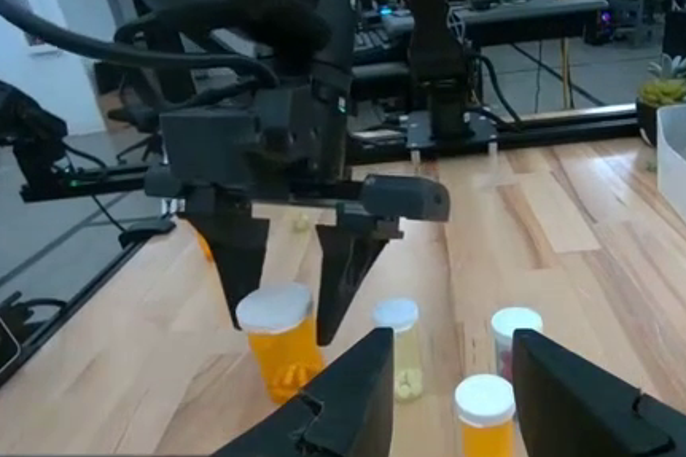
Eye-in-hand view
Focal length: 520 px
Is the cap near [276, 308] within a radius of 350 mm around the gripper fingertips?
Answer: yes
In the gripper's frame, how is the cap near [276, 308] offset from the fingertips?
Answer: 92 mm left, 79 mm down, 178 mm forward
